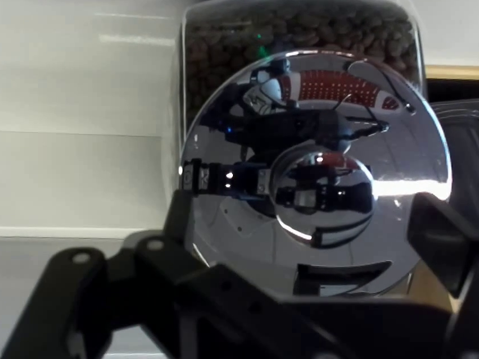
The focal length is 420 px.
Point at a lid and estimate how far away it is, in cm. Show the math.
Location: (313, 152)
Opposite edges: (180, 172), (450, 172)
Apparent span = 450 - 180 = 270 px
Actual span ≈ 12.4 cm
Depth = focal length × actual span / apparent span = 420 × 12.4 / 270 = 19.3 cm
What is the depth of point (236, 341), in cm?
8.0
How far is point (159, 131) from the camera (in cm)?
41.1
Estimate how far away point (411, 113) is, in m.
0.19
